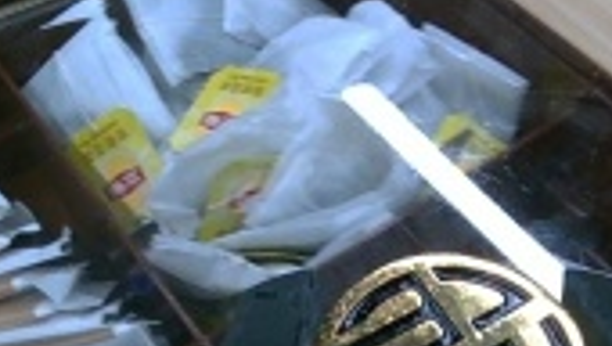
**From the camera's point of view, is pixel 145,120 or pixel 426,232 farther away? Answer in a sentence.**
In terms of distance to the camera, between pixel 426,232 and pixel 145,120 the larger belongs to pixel 145,120.

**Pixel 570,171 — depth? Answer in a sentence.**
The distance between the camera and pixel 570,171 comes out to 23.0 cm.

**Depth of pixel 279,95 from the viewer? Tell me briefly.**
In camera coordinates, pixel 279,95 has a depth of 21.7 cm.

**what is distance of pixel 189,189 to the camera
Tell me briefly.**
The range from the camera to pixel 189,189 is 20.7 cm.

